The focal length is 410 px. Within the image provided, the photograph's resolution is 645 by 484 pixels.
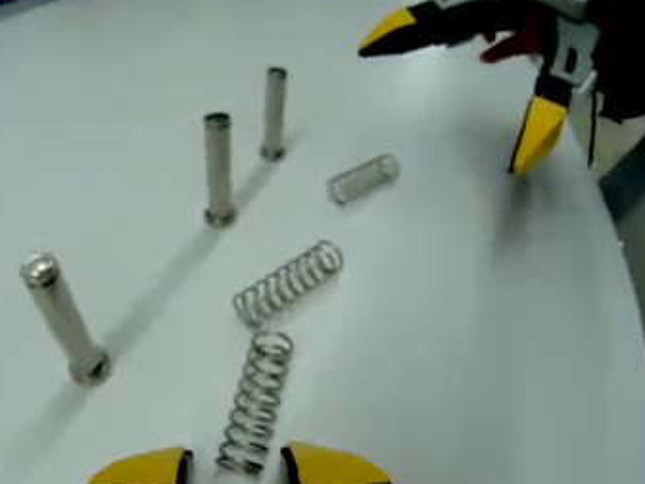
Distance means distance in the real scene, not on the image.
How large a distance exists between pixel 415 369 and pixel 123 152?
0.219m

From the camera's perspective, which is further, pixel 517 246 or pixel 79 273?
pixel 517 246

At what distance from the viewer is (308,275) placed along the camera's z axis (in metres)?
0.178

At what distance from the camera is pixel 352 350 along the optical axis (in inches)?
6.28

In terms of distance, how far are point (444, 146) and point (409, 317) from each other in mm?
179

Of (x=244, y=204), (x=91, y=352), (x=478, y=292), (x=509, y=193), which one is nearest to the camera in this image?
(x=91, y=352)

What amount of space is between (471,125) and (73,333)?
1.164 ft

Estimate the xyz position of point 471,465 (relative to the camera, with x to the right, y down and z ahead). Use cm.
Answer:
(6.0, 8.0, 12.9)

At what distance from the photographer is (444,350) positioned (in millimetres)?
166

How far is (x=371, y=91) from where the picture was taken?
0.371m

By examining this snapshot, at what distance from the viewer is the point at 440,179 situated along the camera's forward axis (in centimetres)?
26.8

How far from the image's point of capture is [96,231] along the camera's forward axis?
0.185m

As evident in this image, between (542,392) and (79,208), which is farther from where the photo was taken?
(79,208)

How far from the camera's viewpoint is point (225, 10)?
0.622 meters

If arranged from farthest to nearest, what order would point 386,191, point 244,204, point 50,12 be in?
point 50,12 > point 386,191 > point 244,204

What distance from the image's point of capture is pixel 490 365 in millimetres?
164

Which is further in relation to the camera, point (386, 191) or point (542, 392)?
point (386, 191)

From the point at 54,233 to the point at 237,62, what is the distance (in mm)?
289

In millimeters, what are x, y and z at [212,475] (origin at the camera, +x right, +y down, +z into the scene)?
(-32, 76, 113)

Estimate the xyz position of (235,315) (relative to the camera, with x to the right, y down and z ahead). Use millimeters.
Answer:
(-36, 31, 163)

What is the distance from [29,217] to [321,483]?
0.205 meters

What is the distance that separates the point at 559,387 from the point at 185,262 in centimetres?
18.8

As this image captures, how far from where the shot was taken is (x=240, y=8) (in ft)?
2.087
